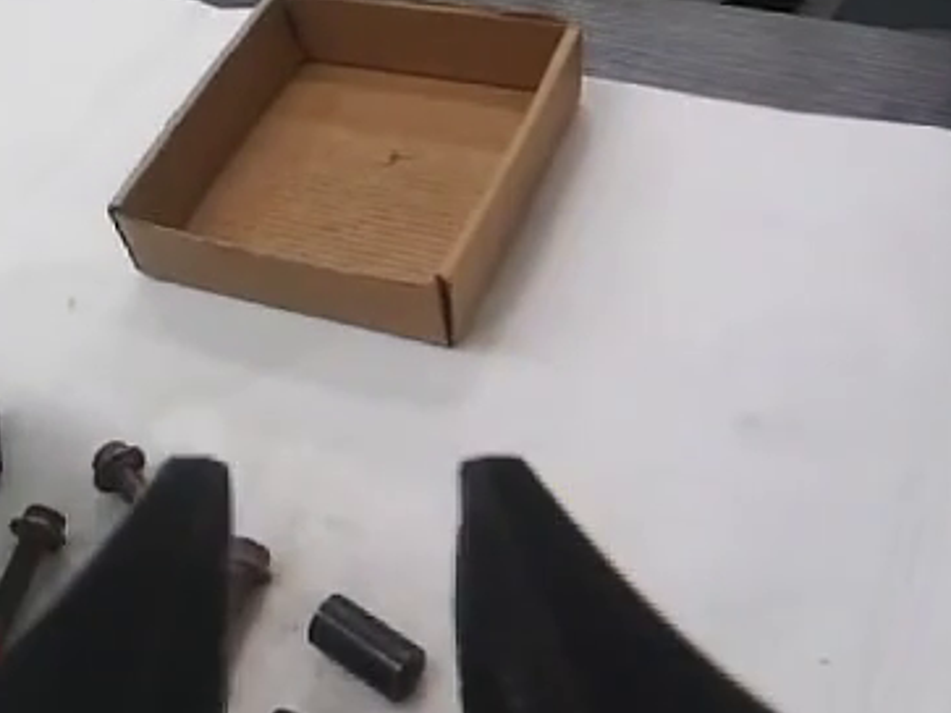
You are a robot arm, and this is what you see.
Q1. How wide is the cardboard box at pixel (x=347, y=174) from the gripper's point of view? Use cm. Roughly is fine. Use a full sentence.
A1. The real width of the cardboard box at pixel (x=347, y=174) is roughly 16 cm.

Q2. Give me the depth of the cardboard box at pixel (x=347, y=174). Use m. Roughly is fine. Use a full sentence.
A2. In this image, the depth of the cardboard box at pixel (x=347, y=174) is roughly 0.57 m.

